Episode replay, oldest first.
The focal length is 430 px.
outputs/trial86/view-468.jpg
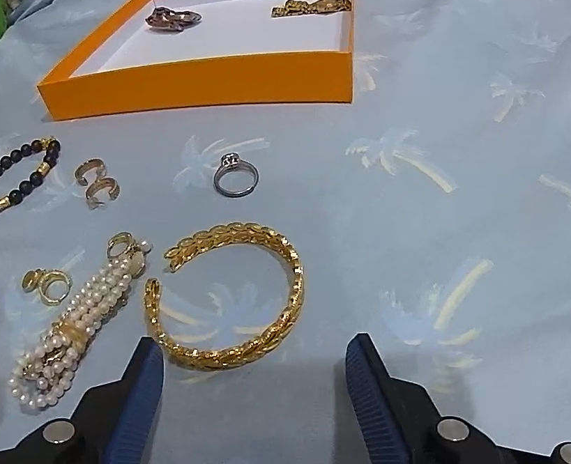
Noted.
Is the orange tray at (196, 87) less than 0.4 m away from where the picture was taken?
yep

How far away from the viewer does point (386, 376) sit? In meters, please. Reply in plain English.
0.096 m from the camera.

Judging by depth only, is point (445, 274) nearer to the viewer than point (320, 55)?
yep

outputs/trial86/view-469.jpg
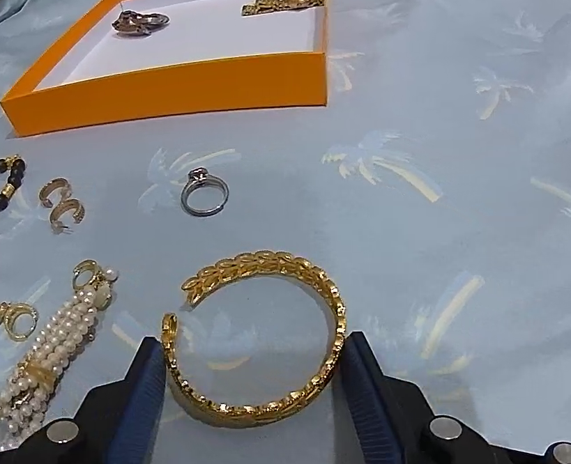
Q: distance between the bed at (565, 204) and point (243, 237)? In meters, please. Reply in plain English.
That's roughly 0.136 m.

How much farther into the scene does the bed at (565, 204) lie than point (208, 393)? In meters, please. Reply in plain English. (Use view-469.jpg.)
Approximately 0.031 m.

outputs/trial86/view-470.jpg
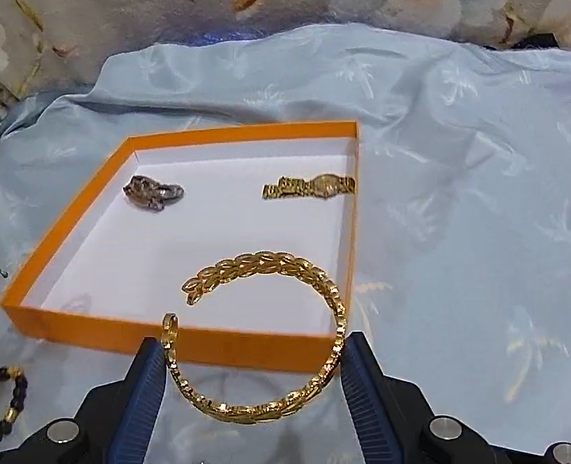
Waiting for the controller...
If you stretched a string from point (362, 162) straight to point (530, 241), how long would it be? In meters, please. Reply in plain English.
About 0.145 m.

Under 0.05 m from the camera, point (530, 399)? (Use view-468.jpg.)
nope

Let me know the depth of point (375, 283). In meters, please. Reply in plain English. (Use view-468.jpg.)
Its depth is about 0.150 m.

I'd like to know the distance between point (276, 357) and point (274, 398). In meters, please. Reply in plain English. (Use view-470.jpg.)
The distance is about 0.020 m.

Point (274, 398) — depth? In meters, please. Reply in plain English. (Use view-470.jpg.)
About 0.192 m.

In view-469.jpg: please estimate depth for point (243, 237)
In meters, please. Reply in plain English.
It's about 0.164 m away.

